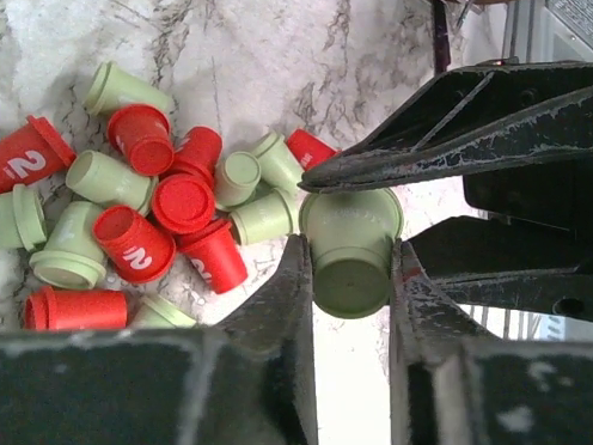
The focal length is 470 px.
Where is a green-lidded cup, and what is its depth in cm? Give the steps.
Location: (71, 262)
Opposite edges: (68, 206), (68, 288)
Span in the image = 288 − 206 = 82 px
Physical span ≈ 4.6 cm
Depth = focal length × physical span / span in the image = 470 × 4.6 / 82 = 26.4 cm
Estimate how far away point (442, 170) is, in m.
0.139
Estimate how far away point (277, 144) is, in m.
0.333
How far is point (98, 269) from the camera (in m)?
0.253
